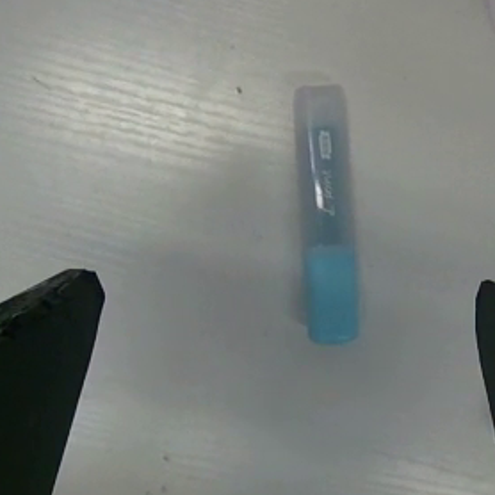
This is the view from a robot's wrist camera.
The photo places the blue pen at a depth of 31.8 cm.
Based on the photo, the length of the blue pen is estimated at 11.8 cm.
Width-wise, the blue pen comes in at 2.4 cm.
